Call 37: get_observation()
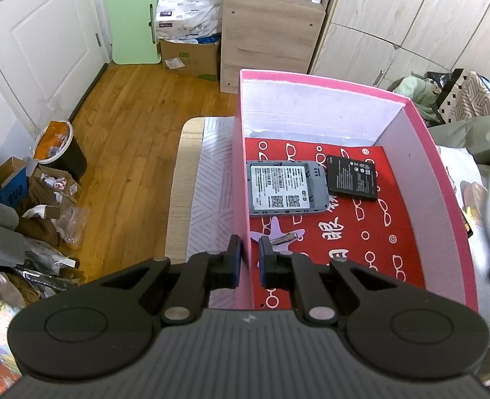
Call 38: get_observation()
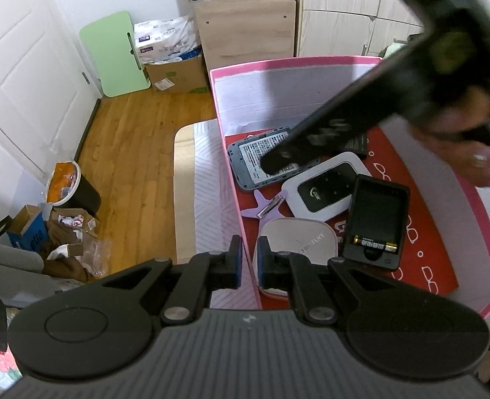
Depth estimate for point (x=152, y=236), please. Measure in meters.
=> Approx. 1.031 meters.
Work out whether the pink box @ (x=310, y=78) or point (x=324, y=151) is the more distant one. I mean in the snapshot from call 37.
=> Point (x=324, y=151).
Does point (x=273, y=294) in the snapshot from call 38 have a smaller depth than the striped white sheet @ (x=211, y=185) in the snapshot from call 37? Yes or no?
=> Yes.
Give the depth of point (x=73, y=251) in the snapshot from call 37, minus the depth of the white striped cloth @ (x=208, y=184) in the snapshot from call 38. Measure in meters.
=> 0.601 meters.
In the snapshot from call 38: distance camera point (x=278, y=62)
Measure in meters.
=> Approx. 0.225 meters.
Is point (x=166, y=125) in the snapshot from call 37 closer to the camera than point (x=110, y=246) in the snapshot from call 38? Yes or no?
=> No.
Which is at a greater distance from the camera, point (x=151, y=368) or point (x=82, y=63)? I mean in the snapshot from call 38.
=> Point (x=82, y=63).
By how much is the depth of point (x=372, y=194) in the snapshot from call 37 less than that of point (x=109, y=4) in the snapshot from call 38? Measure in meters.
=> 0.675 meters.
